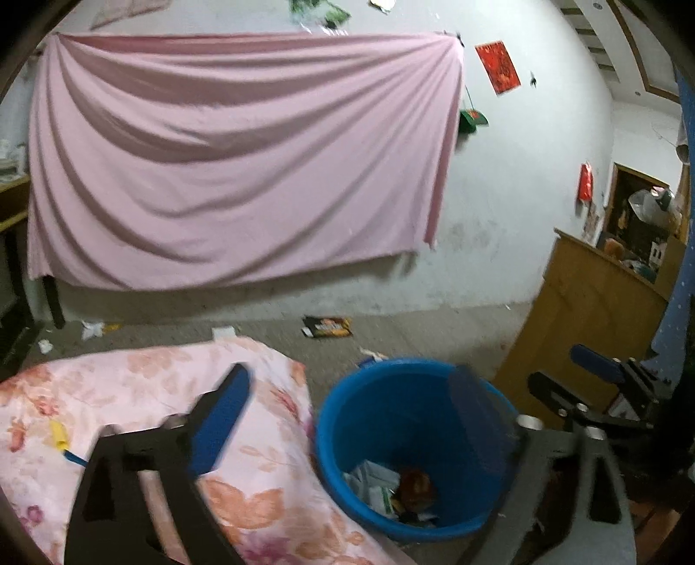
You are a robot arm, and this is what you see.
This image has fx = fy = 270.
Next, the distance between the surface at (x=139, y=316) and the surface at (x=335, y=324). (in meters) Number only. 0.888
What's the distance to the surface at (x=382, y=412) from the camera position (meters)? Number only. 0.372
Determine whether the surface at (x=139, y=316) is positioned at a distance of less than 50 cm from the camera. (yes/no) No.
